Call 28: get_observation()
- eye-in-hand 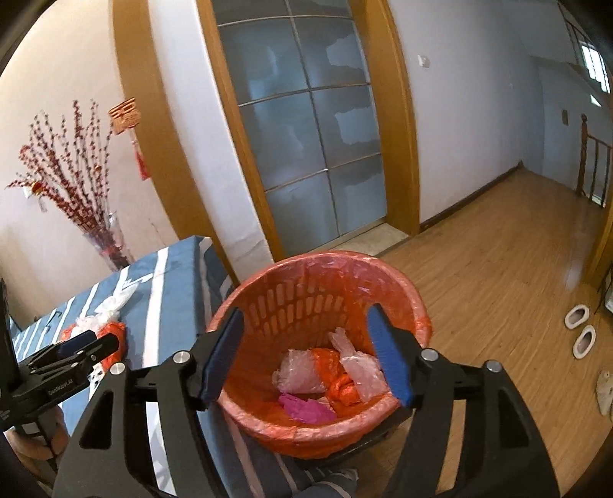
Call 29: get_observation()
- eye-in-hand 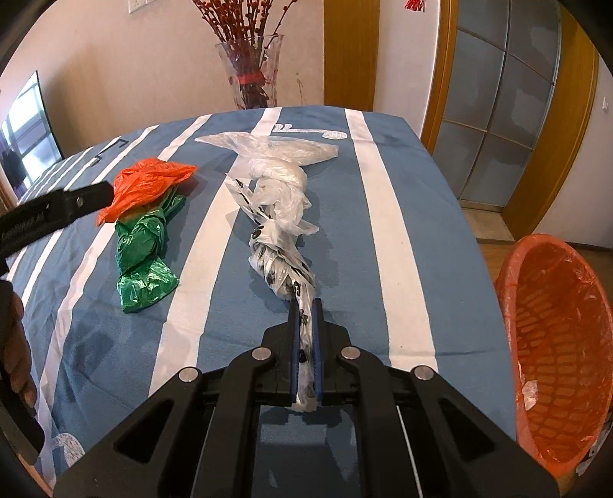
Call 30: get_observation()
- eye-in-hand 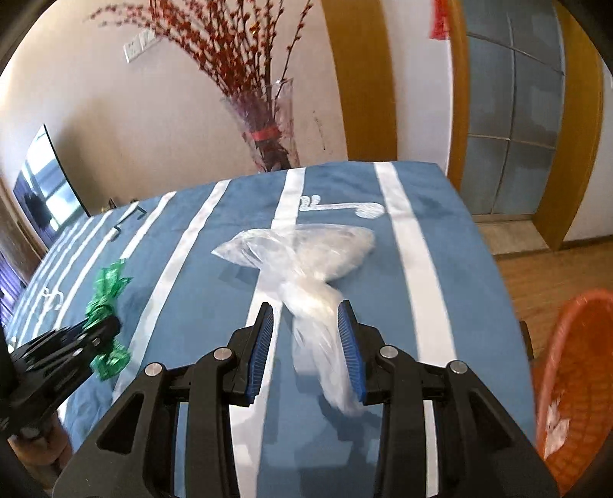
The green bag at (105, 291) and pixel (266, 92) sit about 14.4 inches from each other.
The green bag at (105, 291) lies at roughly 6.7 inches from the camera.
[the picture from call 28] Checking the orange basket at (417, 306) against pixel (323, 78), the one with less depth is the orange basket at (417, 306).
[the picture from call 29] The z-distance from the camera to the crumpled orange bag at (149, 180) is 6.5 inches.
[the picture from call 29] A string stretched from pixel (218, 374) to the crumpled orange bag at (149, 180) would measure 6.8 inches.
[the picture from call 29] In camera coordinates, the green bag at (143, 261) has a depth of 5.4 inches.
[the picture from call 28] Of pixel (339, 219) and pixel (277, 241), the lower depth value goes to pixel (277, 241).
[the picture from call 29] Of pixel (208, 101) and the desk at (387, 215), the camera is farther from pixel (208, 101).
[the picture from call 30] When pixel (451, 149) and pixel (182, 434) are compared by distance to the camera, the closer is pixel (182, 434).
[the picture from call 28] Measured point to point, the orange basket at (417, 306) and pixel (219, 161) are 34.6 inches apart.
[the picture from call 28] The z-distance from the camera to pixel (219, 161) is 33.7 inches.
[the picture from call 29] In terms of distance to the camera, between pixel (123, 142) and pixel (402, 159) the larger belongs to pixel (123, 142).
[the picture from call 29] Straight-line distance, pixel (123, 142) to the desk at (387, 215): 20.3 inches.
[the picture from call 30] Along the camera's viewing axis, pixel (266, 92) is 12.8 inches out.
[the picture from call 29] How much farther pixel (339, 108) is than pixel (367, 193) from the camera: 5.8 inches.
